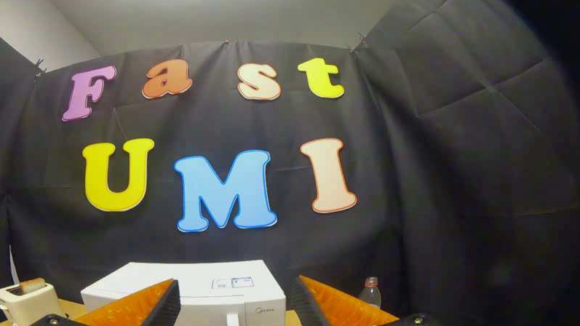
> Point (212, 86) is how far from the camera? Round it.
approx. 90 cm
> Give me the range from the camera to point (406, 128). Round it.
approx. 83 cm
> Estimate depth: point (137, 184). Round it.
approx. 72 cm
